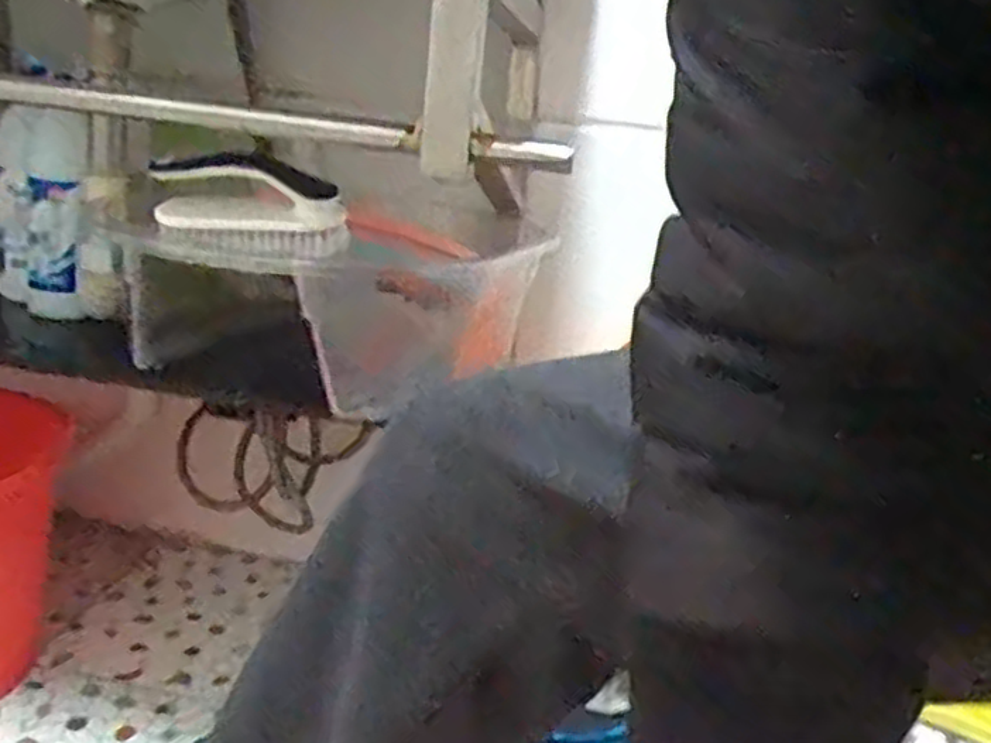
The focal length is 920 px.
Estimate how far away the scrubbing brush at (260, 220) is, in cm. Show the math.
Opposite edges: (153, 211), (348, 230)
Real size across the line of sight ≈ 13.6 cm
Size in the image = √((348 - 153)² + (230 - 211)²) = 196 px
Distance from the camera = focal length · real size / size in the image = 920 · 13.6 / 196 = 63.8 cm
